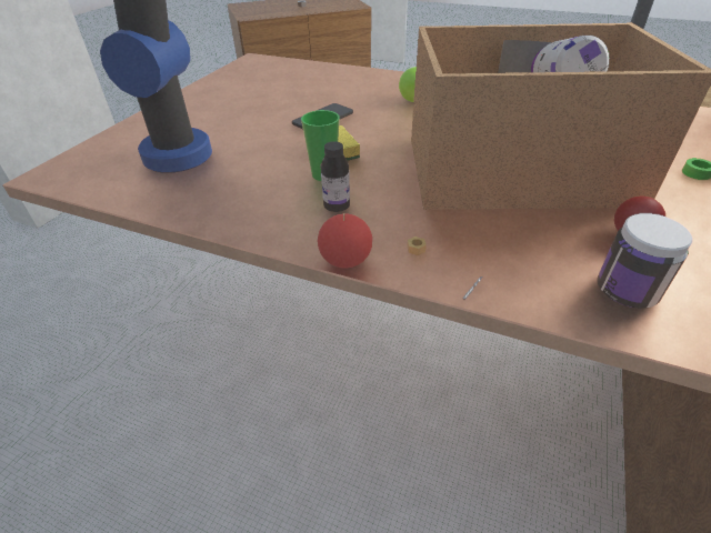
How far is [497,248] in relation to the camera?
69.1 cm

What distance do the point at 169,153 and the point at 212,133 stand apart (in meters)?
0.167

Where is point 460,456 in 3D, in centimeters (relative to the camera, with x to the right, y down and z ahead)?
(25.7, 46.7, 111.6)

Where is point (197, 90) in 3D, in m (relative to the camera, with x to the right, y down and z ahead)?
(-0.419, -0.466, 1.206)

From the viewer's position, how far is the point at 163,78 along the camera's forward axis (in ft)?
2.537

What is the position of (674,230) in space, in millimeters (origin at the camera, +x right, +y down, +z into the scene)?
(387, -44, 552)

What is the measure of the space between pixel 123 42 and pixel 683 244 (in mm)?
851

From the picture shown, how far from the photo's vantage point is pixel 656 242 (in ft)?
1.754

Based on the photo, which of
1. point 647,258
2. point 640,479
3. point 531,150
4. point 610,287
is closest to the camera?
point 647,258

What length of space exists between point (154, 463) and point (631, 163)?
1.196m

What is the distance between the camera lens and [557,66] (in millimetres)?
663

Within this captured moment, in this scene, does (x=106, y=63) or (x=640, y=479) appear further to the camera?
(x=640, y=479)

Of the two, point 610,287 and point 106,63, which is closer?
point 610,287

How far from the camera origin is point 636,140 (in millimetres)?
685

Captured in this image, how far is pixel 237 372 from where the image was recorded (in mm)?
1314

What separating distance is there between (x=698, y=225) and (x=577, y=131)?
0.259 m

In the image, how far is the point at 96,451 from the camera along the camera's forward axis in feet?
3.749

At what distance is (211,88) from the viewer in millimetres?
1216

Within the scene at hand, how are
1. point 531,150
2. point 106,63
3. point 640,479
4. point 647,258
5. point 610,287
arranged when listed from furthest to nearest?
point 640,479 → point 106,63 → point 531,150 → point 610,287 → point 647,258

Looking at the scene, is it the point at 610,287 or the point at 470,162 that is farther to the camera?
the point at 470,162

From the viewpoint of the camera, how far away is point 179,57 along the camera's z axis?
0.806 meters

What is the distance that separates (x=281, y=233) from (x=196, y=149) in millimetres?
298

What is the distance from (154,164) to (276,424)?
27.90 inches
